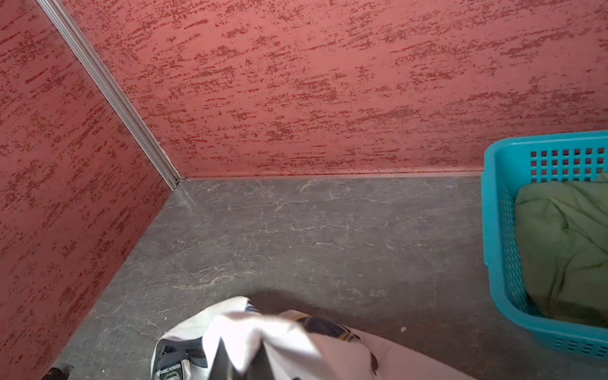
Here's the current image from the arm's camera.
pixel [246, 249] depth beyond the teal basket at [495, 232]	249 mm.
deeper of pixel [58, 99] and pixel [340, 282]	Pixel [58, 99].
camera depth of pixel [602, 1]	454 mm.
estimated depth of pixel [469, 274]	535 mm.
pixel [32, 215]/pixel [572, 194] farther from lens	Pixel [32, 215].
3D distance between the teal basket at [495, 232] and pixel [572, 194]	123 mm.
